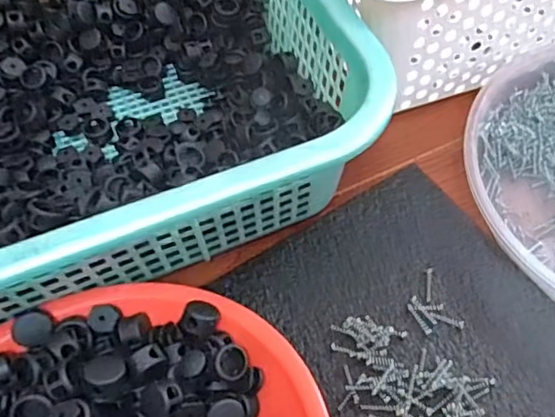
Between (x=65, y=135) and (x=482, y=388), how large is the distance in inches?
12.36

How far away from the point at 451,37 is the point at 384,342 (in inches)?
7.77

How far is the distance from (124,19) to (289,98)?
0.158 m

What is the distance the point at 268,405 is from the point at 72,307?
110mm

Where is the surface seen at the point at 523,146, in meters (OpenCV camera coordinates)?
(0.167, -0.042, 0.364)

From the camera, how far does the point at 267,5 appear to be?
16.12 inches

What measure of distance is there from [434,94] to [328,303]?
0.587 ft

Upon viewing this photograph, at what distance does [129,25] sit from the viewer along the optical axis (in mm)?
450

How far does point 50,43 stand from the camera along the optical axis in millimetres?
447

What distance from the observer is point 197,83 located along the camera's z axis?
43.6cm

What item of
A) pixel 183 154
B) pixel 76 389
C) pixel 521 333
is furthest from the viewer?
pixel 183 154

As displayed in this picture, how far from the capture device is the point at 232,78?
1.342 feet

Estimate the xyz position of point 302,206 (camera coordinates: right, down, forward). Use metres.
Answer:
(0.016, -0.001, 0.337)

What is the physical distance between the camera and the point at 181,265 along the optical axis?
13.55 inches

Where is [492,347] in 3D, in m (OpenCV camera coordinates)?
(0.118, 0.077, 0.297)

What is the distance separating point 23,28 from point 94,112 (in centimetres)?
8.0

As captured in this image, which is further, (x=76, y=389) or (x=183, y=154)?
(x=183, y=154)

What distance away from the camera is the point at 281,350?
28.2 cm

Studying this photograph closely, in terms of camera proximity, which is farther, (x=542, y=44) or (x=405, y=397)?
(x=542, y=44)

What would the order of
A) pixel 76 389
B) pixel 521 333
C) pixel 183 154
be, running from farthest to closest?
1. pixel 183 154
2. pixel 521 333
3. pixel 76 389

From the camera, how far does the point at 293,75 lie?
0.382 m

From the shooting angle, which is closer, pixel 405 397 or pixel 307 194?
pixel 405 397

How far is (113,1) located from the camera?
0.452 metres
